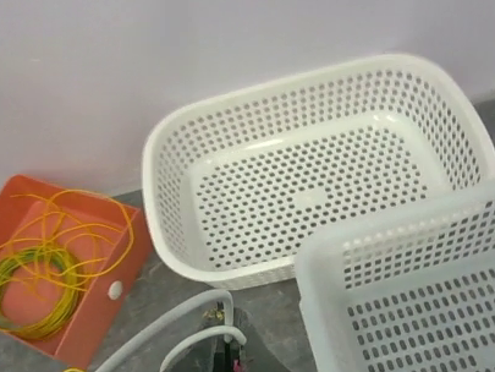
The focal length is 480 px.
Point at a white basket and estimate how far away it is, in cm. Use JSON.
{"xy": [267, 163], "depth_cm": 62.9}
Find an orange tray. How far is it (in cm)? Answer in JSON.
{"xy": [73, 344], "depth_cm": 49.7}
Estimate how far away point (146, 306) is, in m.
0.566
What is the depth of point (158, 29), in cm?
49.0
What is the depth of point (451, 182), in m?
0.562
